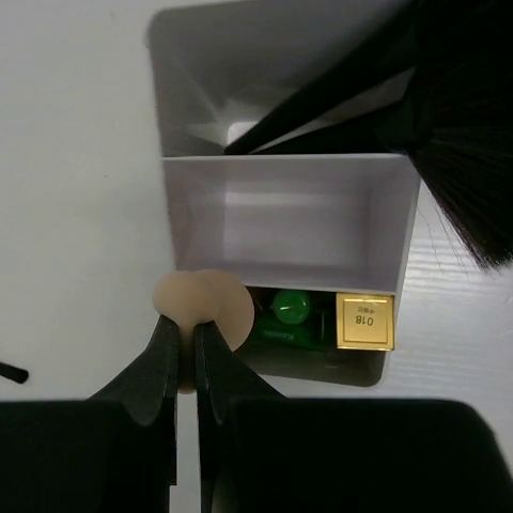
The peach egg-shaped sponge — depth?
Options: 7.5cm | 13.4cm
13.4cm
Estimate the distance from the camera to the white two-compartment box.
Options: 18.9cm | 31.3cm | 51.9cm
18.9cm
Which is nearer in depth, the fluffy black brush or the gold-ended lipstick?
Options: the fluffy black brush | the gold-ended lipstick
the fluffy black brush
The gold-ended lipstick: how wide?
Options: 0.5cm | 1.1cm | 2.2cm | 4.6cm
2.2cm
